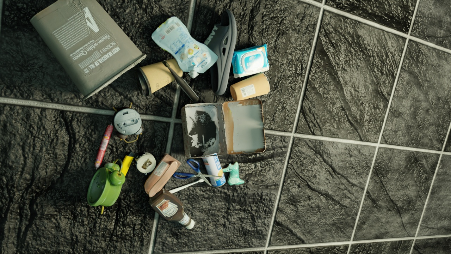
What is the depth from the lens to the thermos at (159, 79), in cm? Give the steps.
Edges: (138, 83), (182, 71)
Real size parallel to the image plane: about 13.8 cm
Size in the image = sqrt((182 - 138)^2 + (83 - 71)^2) = 46 px
Focal length: about 320 px
Depth = focal length * real size / size in the image = 320 * 13.8 / 46 = 96.0 cm
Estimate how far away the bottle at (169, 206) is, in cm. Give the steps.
Edges: (153, 196), (192, 227)
Real size parallel to the image plane: about 17.6 cm
Size in the image = sqrt((192 - 153)^2 + (227 - 196)^2) = 50 px
Depth = focal length * real size / size in the image = 320 * 17.6 / 50 = 112.6 cm
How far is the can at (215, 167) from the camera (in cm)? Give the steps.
Edges: (209, 155), (220, 186)
Real size parallel to the image plane: about 11.7 cm
Size in the image = sqrt((220 - 209)^2 + (186 - 155)^2) = 33 px
Depth = focal length * real size / size in the image = 320 * 11.7 / 33 = 113.5 cm
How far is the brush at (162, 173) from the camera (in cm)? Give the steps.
Edges: (174, 158), (147, 193)
Real size parallel to the image plane: about 14.7 cm
Size in the image = sqrt((174 - 147)^2 + (193 - 158)^2) = 44 px
Depth = focal length * real size / size in the image = 320 * 14.7 / 44 = 106.9 cm
